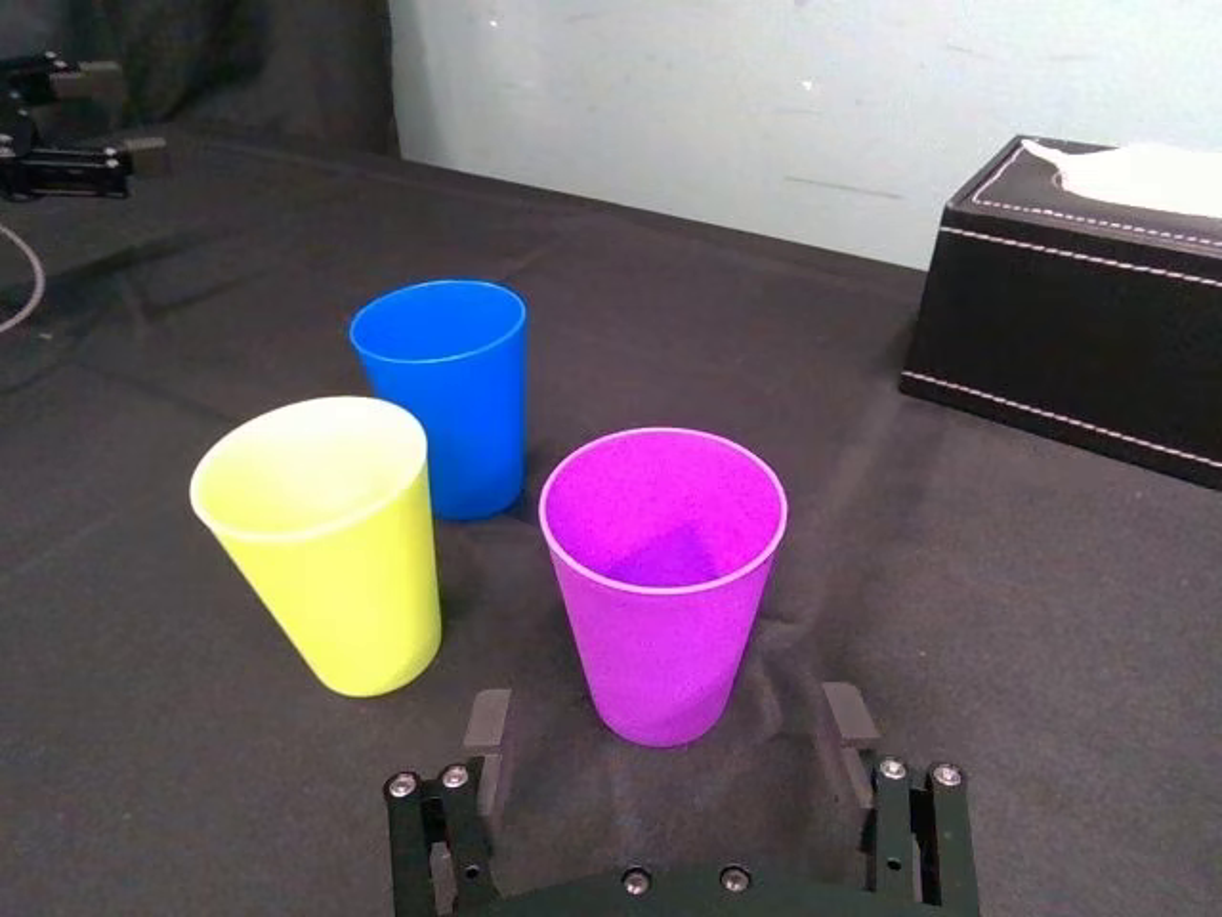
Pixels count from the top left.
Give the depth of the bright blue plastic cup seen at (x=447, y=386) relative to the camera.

~261 millimetres

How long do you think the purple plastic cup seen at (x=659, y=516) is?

~87 millimetres

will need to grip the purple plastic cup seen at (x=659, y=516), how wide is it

~55 millimetres

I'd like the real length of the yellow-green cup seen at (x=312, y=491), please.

~93 millimetres

